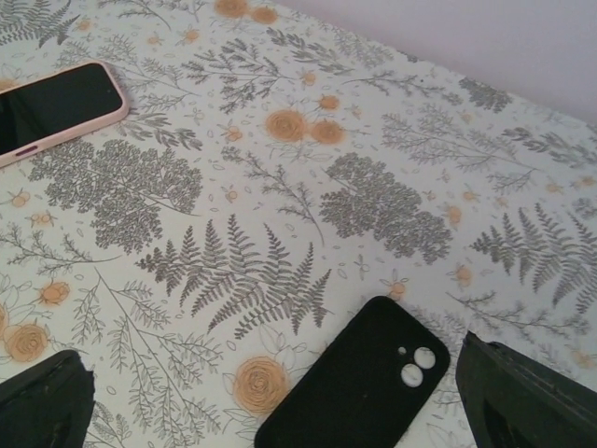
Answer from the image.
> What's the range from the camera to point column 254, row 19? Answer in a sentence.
Point column 254, row 19 lies at roughly 45.4 centimeters from the camera.
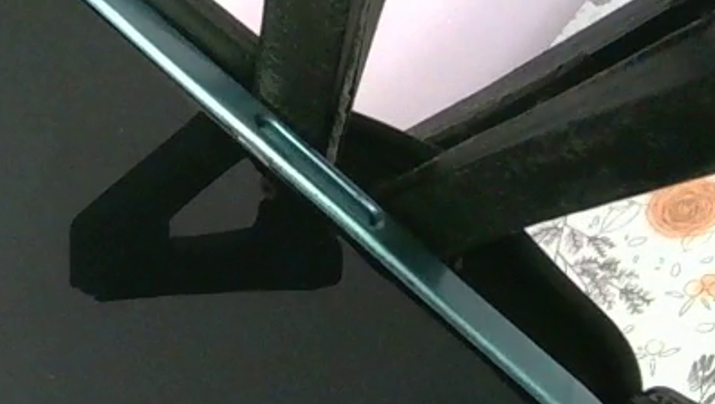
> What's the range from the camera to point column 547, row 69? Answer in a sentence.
Point column 547, row 69 lies at roughly 10.5 centimeters from the camera.
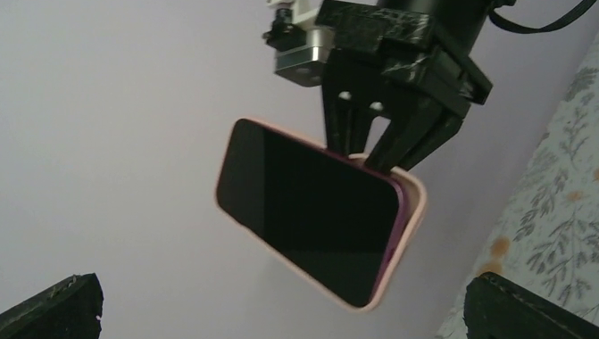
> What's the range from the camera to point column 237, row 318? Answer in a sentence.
Point column 237, row 318 lies at roughly 47.1 centimeters from the camera.
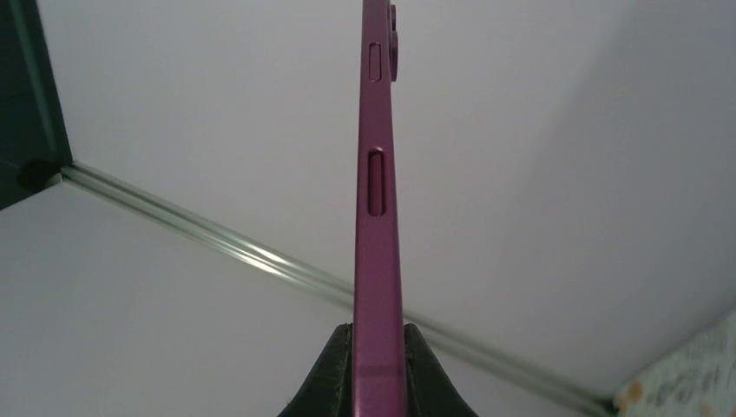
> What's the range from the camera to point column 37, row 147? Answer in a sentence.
Point column 37, row 147 lies at roughly 169.3 centimeters from the camera.
